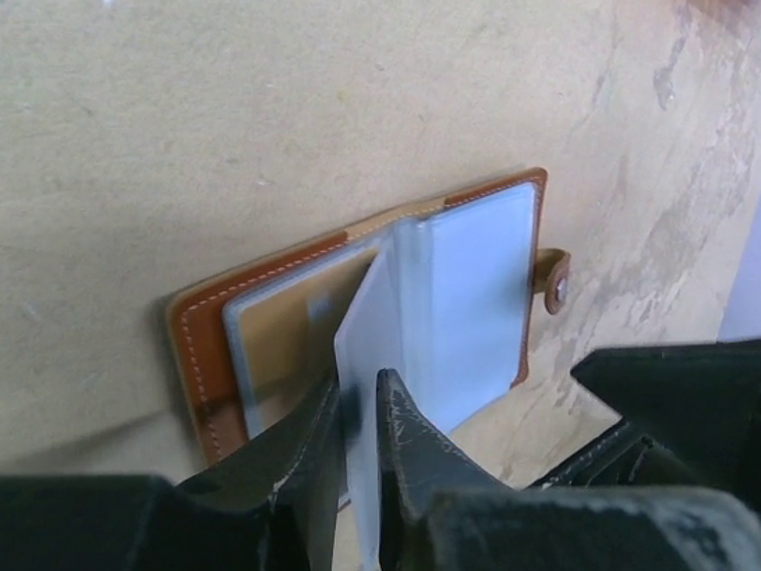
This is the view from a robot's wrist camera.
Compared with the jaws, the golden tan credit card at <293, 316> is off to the left.
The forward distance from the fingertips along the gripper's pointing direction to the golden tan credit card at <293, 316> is 1.5 cm.
